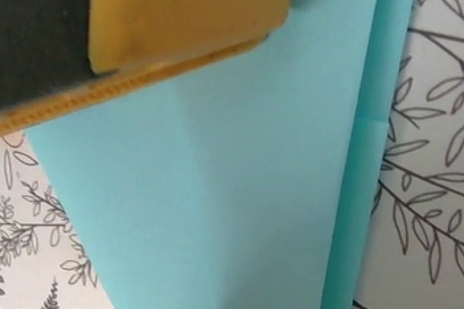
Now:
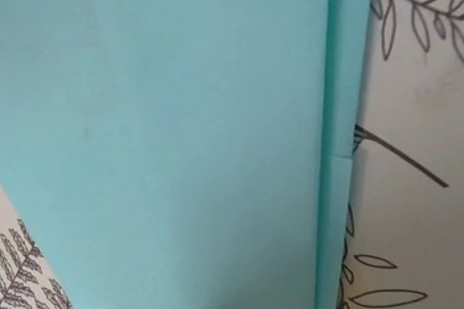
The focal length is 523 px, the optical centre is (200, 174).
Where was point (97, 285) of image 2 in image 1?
out of view
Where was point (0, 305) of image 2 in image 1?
out of view
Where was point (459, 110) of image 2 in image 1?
out of view
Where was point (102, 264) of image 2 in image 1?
out of view
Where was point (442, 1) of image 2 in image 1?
out of view
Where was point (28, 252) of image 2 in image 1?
out of view
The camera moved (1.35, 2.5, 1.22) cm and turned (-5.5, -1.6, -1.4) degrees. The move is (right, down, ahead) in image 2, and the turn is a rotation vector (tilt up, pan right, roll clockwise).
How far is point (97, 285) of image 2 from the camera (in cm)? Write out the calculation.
Match in image 1: out of view, so can't triangulate
Depth by eye ≈ 10.7 cm
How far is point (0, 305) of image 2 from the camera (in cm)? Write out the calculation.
Match in image 1: out of view, so can't triangulate
Depth by eye ≈ 13.2 cm
